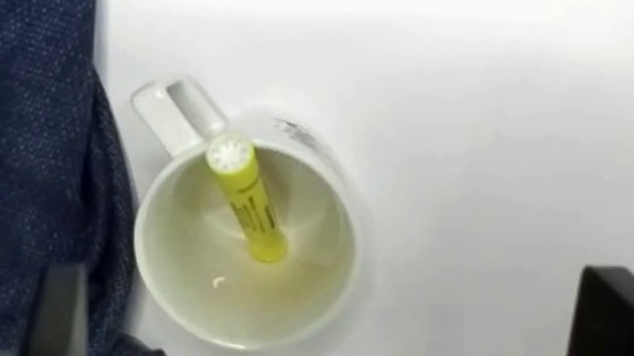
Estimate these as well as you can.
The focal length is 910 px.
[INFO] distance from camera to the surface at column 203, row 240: 446 mm
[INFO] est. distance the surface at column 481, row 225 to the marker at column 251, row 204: 131 mm
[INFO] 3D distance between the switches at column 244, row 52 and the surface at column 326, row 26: No switches visible
